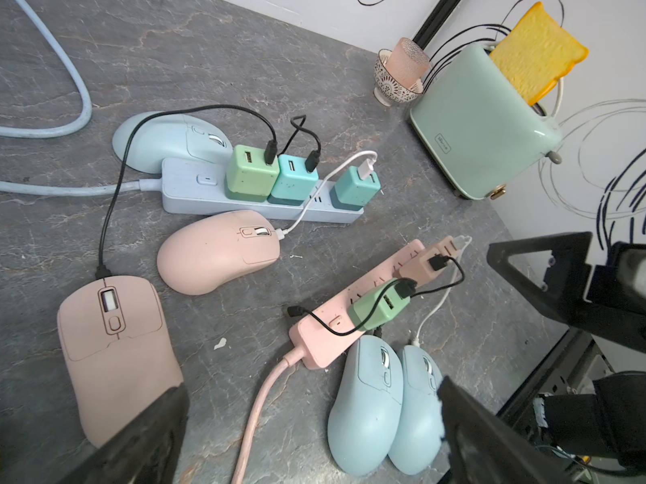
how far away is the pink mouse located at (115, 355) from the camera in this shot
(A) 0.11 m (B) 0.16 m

B

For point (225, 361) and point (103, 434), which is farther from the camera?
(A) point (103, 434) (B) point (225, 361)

B

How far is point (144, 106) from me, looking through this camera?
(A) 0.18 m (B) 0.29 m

B

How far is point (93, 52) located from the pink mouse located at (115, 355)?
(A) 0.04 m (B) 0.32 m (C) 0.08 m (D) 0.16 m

B

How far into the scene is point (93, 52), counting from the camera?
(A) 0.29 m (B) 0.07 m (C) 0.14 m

A

